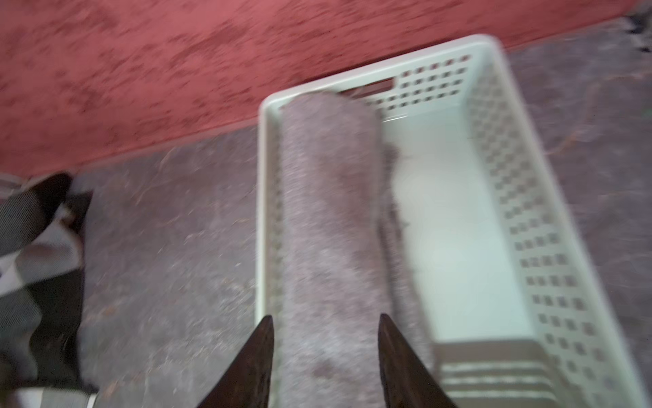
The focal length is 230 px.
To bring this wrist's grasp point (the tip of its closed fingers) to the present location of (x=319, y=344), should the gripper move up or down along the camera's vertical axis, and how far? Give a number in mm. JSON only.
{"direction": "down", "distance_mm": 61}

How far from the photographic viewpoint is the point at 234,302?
0.312m

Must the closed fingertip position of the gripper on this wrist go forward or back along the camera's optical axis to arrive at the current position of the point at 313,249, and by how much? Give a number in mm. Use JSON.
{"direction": "forward", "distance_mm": 119}

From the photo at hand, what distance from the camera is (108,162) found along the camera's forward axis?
0.483 metres

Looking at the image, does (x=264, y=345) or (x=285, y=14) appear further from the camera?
(x=285, y=14)

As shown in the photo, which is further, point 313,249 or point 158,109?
point 158,109

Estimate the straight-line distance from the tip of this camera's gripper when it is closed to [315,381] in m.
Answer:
0.124

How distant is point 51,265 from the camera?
43.4 centimetres

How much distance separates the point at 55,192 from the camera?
1.527 feet

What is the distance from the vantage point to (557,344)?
0.194 m

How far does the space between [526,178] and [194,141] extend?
0.490 metres

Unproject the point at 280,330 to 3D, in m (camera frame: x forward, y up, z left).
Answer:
(0.214, -0.112, 0.039)

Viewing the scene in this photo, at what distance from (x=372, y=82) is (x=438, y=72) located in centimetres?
7.6

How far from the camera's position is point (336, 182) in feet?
0.721

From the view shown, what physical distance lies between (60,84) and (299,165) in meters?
0.352

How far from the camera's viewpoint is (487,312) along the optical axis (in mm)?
227

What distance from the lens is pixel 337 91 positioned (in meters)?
0.273

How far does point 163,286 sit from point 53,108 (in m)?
0.297

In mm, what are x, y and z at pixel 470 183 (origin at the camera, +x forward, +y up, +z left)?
(267, 20, -173)

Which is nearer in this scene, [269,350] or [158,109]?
[269,350]

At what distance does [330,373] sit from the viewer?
18.3 cm

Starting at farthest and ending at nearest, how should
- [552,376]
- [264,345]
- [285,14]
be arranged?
[285,14] → [552,376] → [264,345]

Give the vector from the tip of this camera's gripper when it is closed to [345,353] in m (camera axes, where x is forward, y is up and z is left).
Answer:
(0.088, -0.062, -0.018)

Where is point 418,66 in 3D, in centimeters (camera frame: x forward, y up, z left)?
(25.5, 14.0, -10.8)

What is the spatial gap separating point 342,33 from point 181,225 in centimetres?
36.1

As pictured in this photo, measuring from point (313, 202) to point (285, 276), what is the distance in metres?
0.071

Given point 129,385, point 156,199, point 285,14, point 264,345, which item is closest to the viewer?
point 264,345
